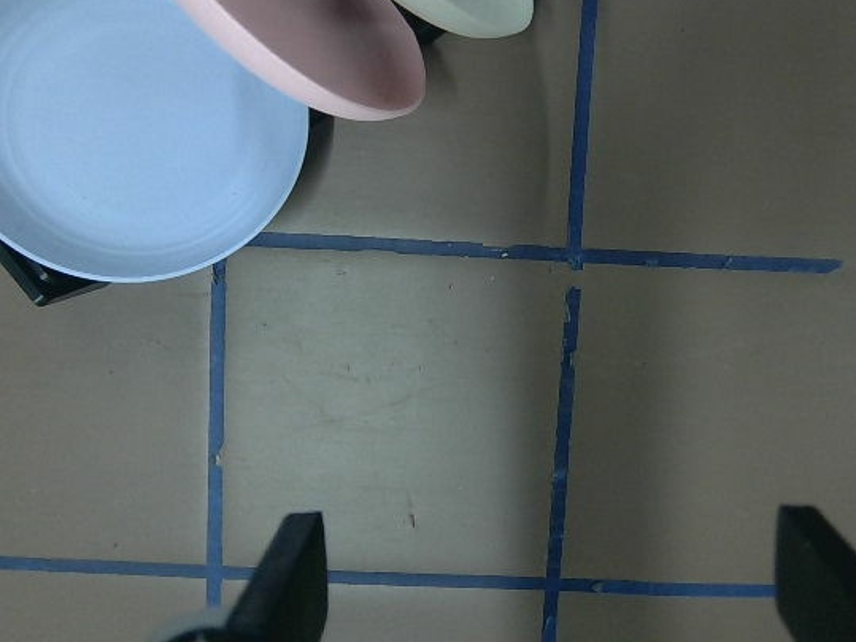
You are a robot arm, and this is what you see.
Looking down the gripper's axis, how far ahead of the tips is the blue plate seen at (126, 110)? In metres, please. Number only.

0.322

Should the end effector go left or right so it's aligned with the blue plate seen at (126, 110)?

left

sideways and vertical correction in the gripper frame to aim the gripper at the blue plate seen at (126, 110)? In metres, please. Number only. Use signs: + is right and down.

-0.245, -0.119

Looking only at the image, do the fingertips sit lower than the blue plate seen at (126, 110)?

yes

